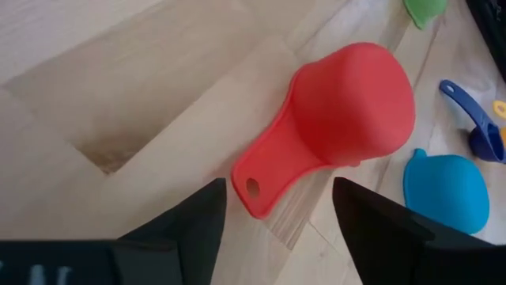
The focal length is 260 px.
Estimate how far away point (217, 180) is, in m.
0.102
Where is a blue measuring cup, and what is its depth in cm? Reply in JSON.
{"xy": [485, 141], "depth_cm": 30.1}
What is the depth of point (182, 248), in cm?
5.9
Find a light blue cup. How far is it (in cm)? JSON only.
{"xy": [445, 187], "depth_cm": 19.5}
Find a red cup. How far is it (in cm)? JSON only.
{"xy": [343, 123], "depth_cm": 13.7}
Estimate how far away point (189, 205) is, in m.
0.078
